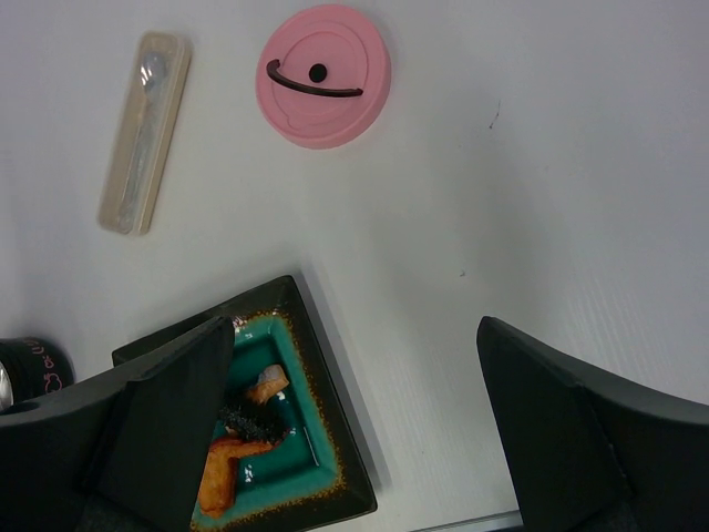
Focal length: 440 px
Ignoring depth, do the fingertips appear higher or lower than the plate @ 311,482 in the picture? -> Higher.
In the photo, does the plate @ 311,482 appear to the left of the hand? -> Yes.
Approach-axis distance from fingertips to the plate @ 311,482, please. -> About 1.7 cm.
